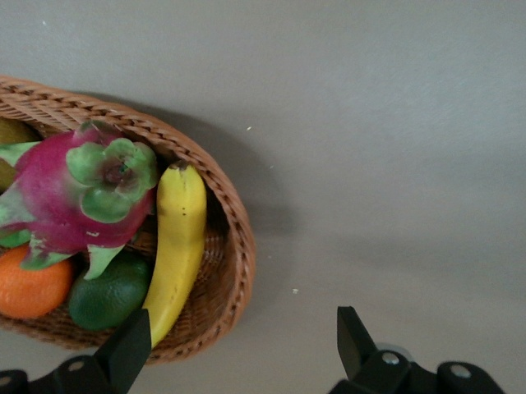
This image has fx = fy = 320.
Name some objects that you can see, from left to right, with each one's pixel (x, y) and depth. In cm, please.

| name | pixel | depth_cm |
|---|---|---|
| orange fruit | [24, 294] | 25.8 |
| pink dragon fruit | [89, 187] | 19.5 |
| yellow banana | [181, 192] | 22.4 |
| brown wicker basket | [221, 291] | 28.0 |

